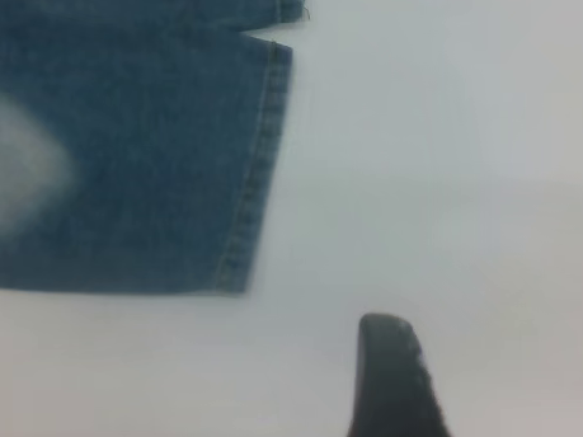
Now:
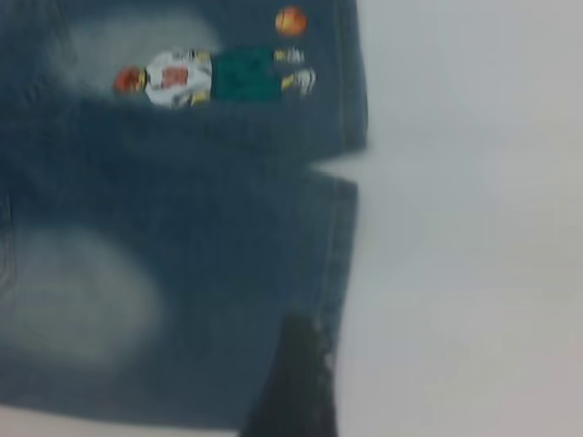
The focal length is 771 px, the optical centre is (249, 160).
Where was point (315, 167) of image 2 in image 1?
[248, 35]
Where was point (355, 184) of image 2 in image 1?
[290, 50]
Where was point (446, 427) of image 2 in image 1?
[379, 287]
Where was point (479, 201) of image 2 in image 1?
[421, 66]
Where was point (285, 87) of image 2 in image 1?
out of view
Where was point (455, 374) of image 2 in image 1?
[390, 234]
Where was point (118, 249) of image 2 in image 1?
[24, 113]
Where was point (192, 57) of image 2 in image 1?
out of view
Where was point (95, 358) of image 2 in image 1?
out of view
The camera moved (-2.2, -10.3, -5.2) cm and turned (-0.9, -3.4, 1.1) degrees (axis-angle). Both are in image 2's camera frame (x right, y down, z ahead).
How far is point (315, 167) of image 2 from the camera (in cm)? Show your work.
In image 1: (248, 35)
Lens distortion: small
Without the rotation = (248, 35) rotated by (0.9, 3.4, -1.1) degrees = (291, 22)
Parallax in y = 22 - 167 = -145 px
Pixels from centre = 22 - 160 = -138 px
Depth = (focal length * move down - pixels from centre * move ahead) / parallax = (771 * (-10.3) - (-138) * (-5.2)) / (-145) = (-7941.3 - 717.6) / (-145) = -8658.9 / (-145) = 59.7 cm
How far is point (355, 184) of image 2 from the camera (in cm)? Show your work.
In image 1: (290, 50)
Lens distortion: small
Without the rotation = (290, 50) rotated by (0.9, 3.4, -1.1) degrees = (334, 36)
Parallax in y = 36 - 184 = -148 px
Pixels from centre = 36 - 160 = -124 px
Depth = (focal length * move down - pixels from centre * move ahead) / parallax = (771 * (-10.3) - (-124) * (-5.2)) / (-148) = (-7941.3 - 644.8) / (-148) = -8586.1 / (-148) = 58.0 cm
